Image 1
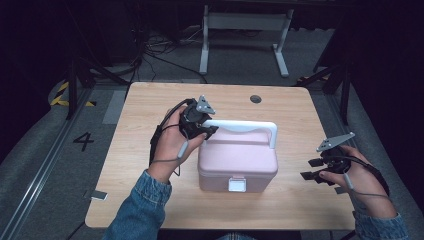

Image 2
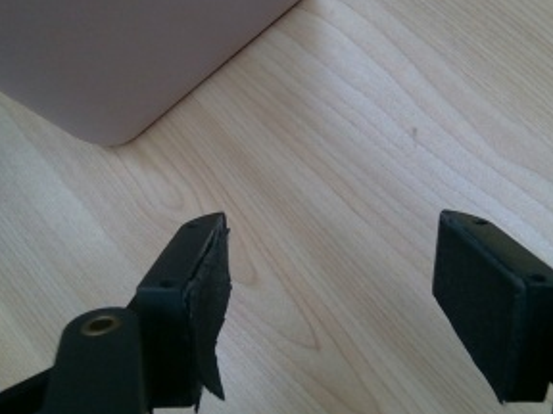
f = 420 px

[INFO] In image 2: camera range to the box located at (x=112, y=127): 188 mm
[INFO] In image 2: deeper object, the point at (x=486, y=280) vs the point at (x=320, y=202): the point at (x=320, y=202)
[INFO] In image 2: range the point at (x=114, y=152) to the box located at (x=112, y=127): 24 mm
